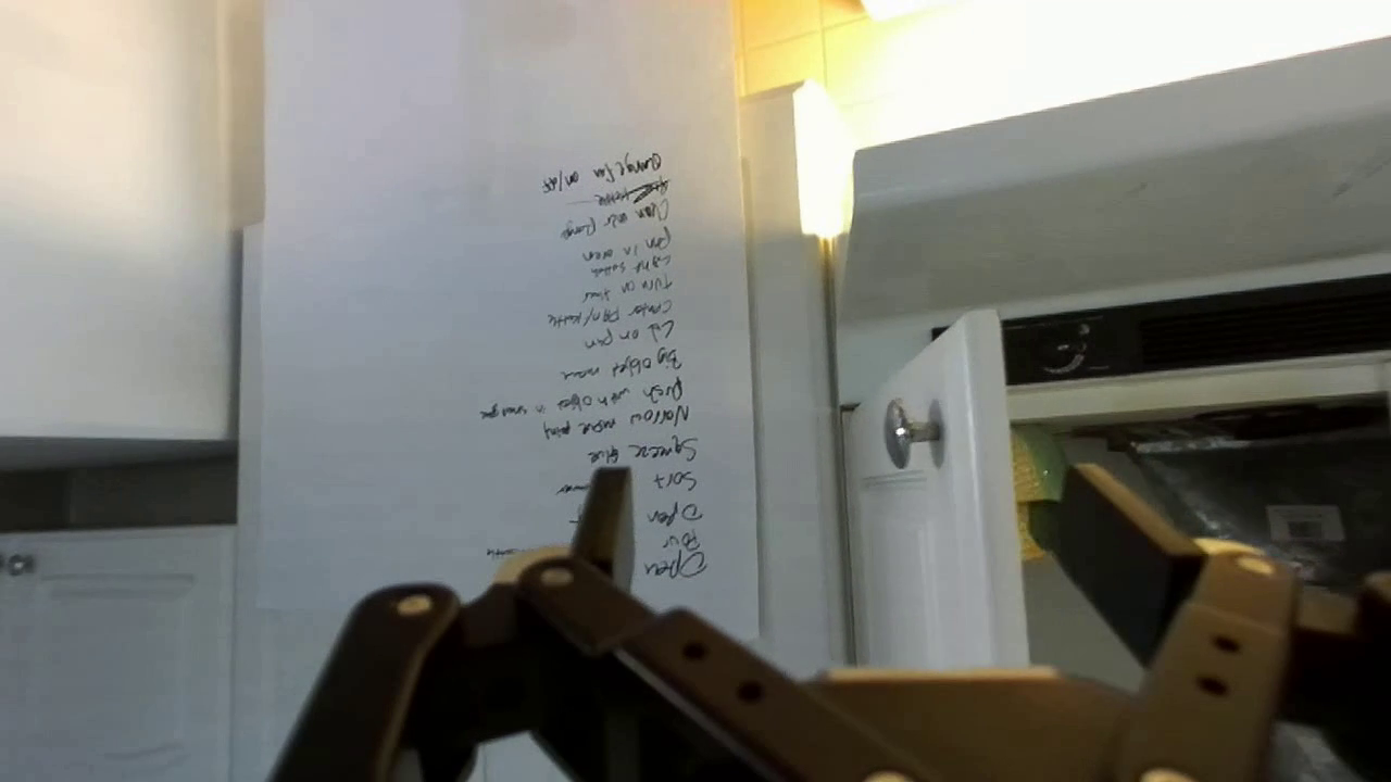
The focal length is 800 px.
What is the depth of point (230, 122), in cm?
103.0
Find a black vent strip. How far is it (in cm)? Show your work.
Position in the image: (1227, 331)
Endpoints: (1195, 297), (1204, 367)
Apparent size = √((1204 − 1195)² + (367 − 297)²) = 71 px
Physical size ≈ 5.0 cm
Distance from the camera = focal length × physical size / apparent size = 800 × 5.0 / 71 = 56.3 cm
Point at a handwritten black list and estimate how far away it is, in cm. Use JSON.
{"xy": [618, 358], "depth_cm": 76.2}
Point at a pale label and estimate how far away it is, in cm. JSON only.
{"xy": [1303, 524], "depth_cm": 71.8}
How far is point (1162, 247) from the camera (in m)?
0.540
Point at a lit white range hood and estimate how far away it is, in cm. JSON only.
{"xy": [1120, 218], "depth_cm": 51.4}
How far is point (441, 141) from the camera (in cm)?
86.3
